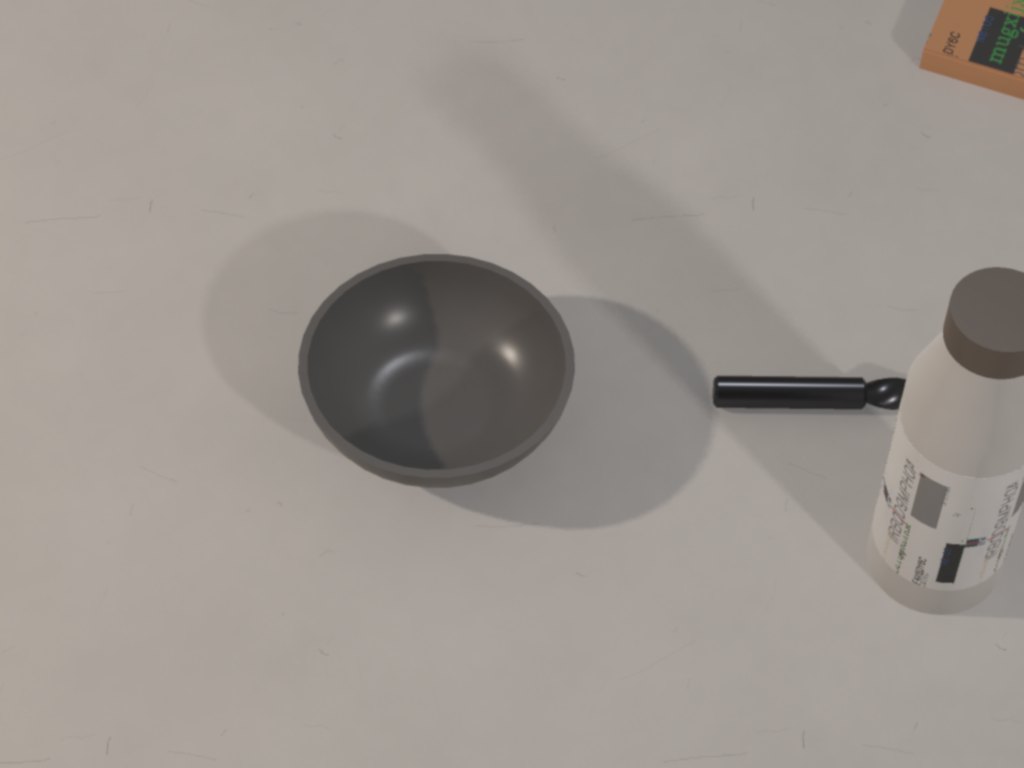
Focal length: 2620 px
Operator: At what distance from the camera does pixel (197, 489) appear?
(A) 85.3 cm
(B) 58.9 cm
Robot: A
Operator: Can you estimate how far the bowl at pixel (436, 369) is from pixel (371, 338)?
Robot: 2.4 cm
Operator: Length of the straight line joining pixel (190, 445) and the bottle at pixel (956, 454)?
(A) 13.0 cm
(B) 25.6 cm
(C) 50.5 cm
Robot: B
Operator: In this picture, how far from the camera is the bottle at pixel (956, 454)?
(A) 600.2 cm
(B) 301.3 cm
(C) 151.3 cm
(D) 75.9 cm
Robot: D
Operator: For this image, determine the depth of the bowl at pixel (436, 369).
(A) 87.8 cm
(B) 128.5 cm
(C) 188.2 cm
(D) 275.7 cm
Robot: A
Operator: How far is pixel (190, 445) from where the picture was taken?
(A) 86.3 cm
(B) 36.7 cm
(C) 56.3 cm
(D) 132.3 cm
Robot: A
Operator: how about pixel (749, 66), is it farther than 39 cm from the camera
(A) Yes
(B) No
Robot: A
